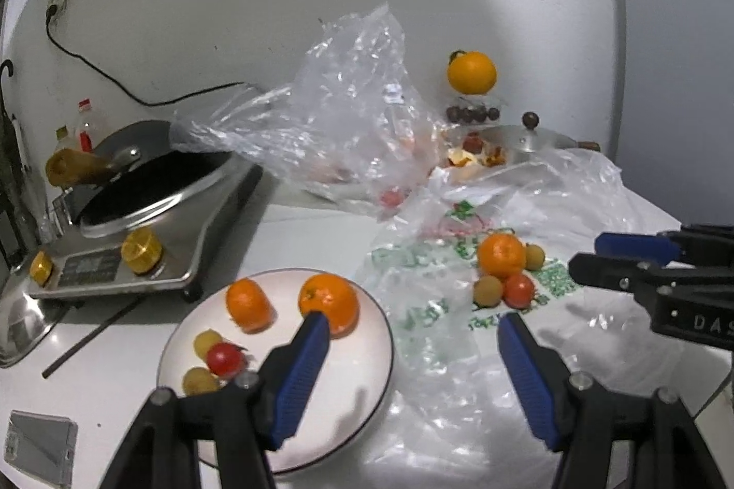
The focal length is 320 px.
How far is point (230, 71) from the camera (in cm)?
51.0
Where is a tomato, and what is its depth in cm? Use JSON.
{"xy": [224, 360], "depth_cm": 18.0}
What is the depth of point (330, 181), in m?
0.41
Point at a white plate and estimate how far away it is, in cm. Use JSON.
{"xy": [354, 376], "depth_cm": 19.6}
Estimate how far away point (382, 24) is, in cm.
34.7
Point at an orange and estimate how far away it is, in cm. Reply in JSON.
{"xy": [328, 295], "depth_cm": 21.2}
